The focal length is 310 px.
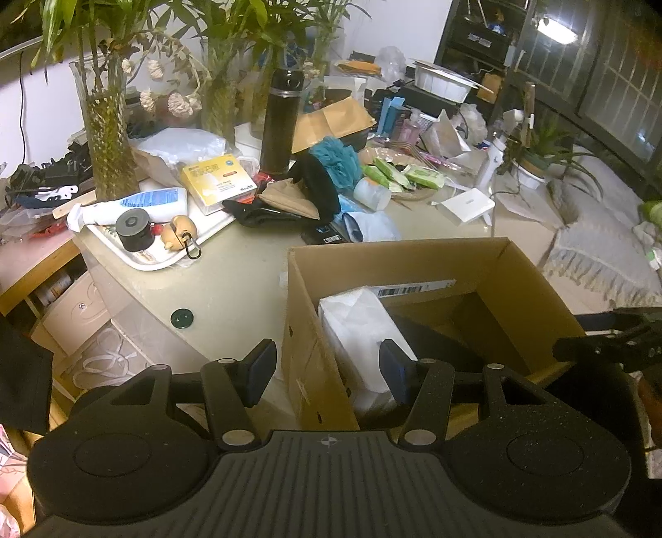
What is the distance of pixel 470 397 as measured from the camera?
8.9 cm

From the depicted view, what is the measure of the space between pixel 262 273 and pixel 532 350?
0.373 metres

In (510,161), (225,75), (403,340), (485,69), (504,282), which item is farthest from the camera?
(510,161)

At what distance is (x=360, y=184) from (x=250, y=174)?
0.226 m

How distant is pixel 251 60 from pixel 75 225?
1.992 ft

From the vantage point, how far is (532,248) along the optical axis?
4.337 feet

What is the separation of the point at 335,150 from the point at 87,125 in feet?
1.510

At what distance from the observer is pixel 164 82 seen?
0.805 ft

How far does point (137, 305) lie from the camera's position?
38.5 centimetres

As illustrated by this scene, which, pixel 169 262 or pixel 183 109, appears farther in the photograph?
pixel 169 262

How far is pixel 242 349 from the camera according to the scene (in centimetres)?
35.3

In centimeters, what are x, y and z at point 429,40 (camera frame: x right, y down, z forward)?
(50.8, -118.2, 114.9)

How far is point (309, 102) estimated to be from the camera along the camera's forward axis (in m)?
0.796

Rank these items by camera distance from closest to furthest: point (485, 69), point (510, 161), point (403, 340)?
point (403, 340) → point (485, 69) → point (510, 161)

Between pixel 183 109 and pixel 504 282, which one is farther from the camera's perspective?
pixel 504 282

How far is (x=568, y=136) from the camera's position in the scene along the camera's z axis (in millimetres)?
1463

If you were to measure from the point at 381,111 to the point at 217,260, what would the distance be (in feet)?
2.457

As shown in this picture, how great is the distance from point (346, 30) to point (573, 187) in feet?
5.378

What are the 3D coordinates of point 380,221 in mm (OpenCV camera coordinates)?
(89, -93, 514)

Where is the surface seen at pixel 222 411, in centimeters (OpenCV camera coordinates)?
(-2.7, 3.5, 7.0)

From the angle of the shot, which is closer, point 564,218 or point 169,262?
point 169,262

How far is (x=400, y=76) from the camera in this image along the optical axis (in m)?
1.030

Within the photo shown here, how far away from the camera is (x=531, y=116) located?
0.522 metres
